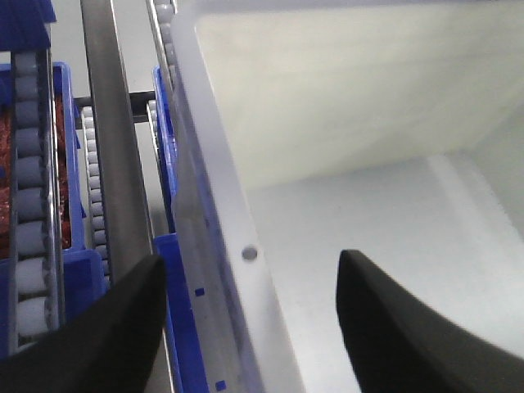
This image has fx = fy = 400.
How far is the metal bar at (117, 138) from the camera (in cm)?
36.8
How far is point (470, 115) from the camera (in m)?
0.420
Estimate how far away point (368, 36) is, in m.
0.271
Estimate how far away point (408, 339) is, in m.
0.075
